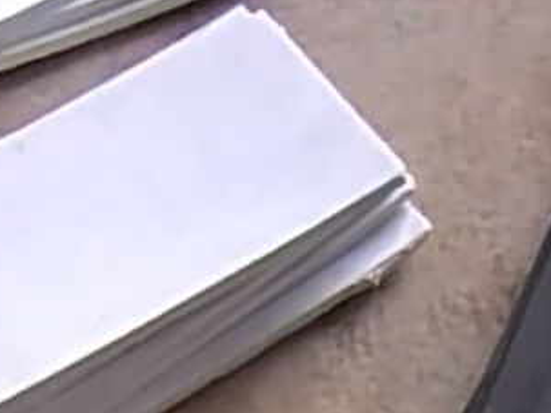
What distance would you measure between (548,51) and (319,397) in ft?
0.846

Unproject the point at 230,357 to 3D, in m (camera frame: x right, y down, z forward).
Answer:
(-0.021, 0.070, 0.624)

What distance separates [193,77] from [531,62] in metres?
0.211

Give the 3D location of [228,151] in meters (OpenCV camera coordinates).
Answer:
(-0.022, -0.025, 0.625)

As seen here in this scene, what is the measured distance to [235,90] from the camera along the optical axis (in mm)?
641

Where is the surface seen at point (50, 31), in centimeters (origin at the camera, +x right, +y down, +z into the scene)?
(-12.3, -9.5, 72.6)

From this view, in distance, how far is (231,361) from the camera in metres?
0.627

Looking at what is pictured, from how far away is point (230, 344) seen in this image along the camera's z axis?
2.039 feet

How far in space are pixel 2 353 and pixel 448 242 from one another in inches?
9.36

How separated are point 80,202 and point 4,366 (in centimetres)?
9.2

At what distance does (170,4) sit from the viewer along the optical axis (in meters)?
0.761

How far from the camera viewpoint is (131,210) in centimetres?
61.1

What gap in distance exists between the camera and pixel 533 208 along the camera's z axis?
2.322ft

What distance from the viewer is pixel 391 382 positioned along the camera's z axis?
635 mm

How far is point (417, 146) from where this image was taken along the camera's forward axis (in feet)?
2.340

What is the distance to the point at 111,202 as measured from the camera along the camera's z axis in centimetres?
61.4

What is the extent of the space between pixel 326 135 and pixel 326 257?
0.189ft

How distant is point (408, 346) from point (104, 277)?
154 millimetres
